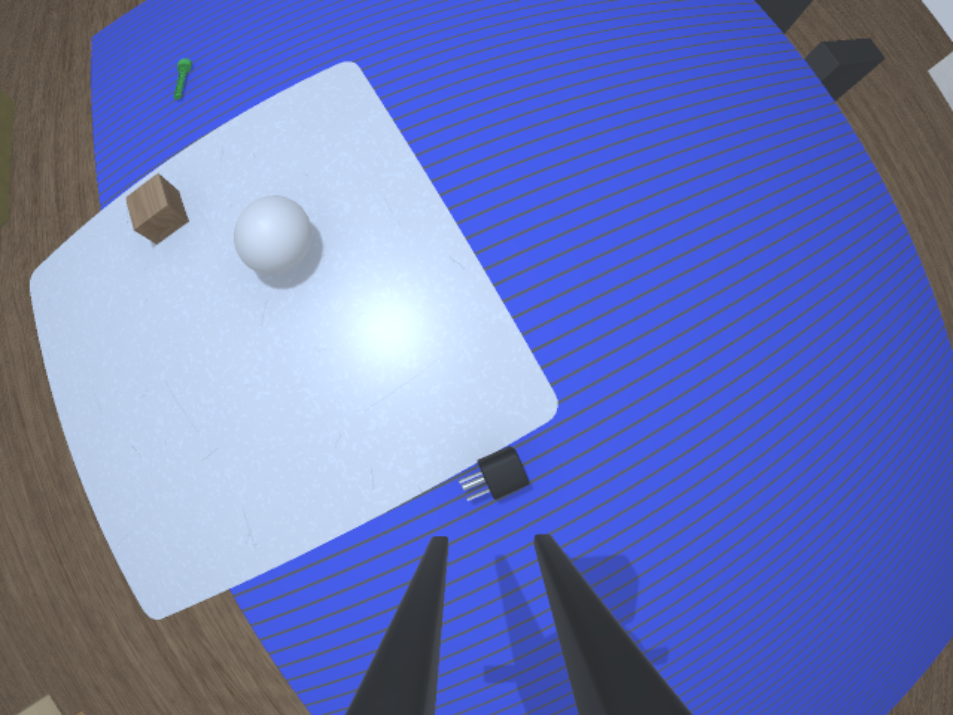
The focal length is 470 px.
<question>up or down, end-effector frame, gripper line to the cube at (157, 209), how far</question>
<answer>up 17.4 centimetres</answer>
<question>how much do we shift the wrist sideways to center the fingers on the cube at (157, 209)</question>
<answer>left 25.0 centimetres</answer>
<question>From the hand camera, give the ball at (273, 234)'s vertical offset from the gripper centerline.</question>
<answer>up 13.9 centimetres</answer>
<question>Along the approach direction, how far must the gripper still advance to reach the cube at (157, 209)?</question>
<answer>14.7 centimetres</answer>
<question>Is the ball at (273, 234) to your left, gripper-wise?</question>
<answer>yes</answer>
